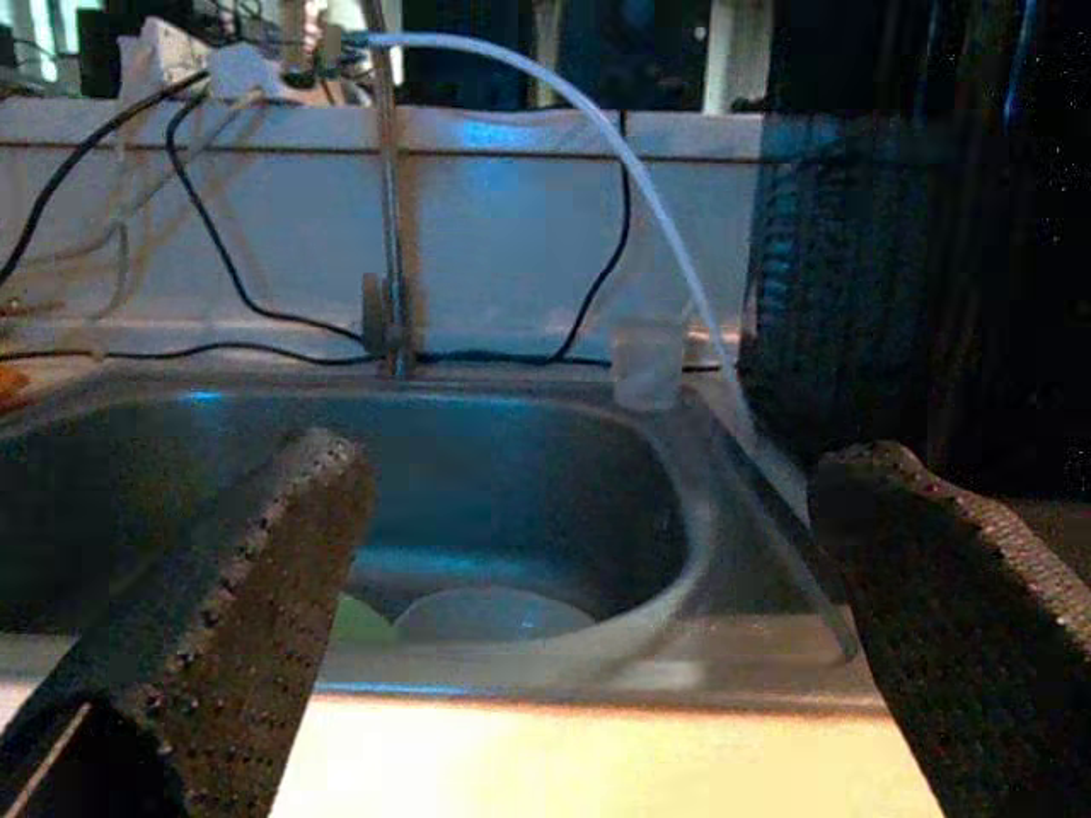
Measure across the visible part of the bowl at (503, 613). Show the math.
True span ≈ 14.1 cm
Edges: (395, 618), (578, 610)
Span in the image = sqrt((578 - 395)^2 + (618 - 610)^2) = 183 px
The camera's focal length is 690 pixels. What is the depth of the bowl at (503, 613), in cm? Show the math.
Depth = focal length * true span / span in the image = 690 * 14.1 / 183 = 53.2 cm
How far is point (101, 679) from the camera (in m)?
0.053
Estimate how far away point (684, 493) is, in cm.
41.7
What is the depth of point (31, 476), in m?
0.491
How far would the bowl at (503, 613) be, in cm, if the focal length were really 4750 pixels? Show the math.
Depth = focal length * true span / span in the image = 4750 * 14.1 / 183 = 366.0 cm
